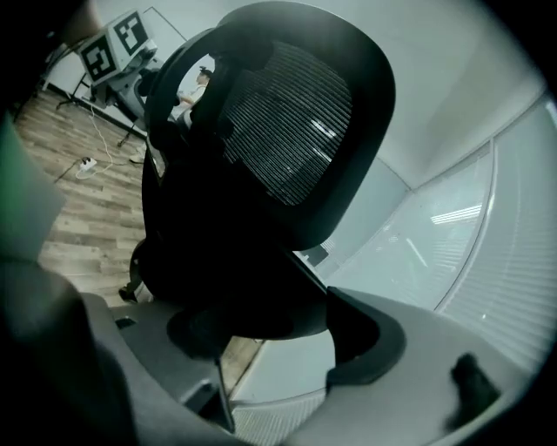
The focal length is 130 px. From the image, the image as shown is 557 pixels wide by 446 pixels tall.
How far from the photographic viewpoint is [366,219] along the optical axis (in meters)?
1.439

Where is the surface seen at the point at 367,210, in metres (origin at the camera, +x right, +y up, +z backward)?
(1.064, 0.148, -1.451)

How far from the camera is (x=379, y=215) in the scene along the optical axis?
55.49 inches

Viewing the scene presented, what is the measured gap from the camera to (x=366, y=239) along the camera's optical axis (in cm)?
140.5

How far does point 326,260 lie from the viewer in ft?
4.830

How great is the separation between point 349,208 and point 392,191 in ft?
2.200

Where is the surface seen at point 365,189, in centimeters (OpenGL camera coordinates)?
(108.1, 42.1, -148.9)

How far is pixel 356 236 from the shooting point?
4.724ft

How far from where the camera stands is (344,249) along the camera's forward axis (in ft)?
4.748

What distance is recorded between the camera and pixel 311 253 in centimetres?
152.2

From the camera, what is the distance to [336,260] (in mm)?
1449

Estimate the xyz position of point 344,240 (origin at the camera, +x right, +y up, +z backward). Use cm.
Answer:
(74.4, -21.9, -146.3)

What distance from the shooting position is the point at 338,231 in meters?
1.494
